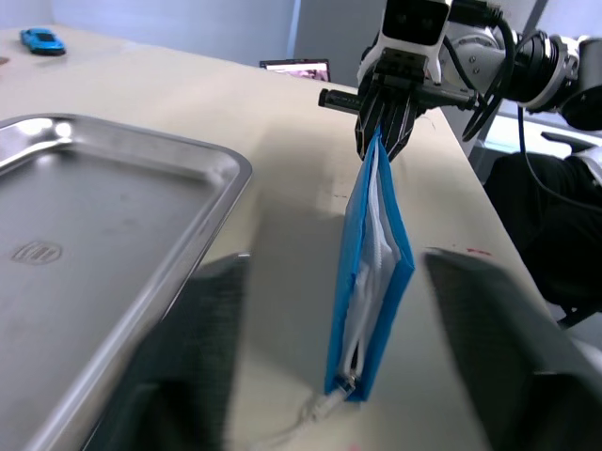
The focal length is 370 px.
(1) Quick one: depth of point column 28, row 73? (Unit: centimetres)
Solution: 49.8
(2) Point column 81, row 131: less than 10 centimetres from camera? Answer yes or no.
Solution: no
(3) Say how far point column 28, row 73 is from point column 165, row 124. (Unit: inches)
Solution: 9.9
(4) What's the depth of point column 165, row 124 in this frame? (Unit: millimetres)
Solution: 415
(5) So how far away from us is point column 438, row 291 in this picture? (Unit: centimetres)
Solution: 8.8
